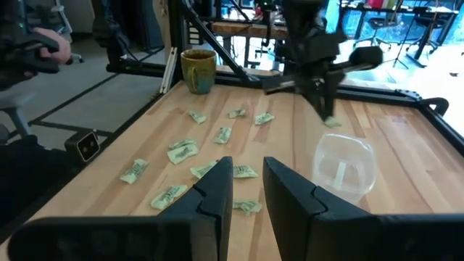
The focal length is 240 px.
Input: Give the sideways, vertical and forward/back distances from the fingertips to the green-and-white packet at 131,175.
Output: 0.182 m left, 0.162 m down and 0.257 m forward
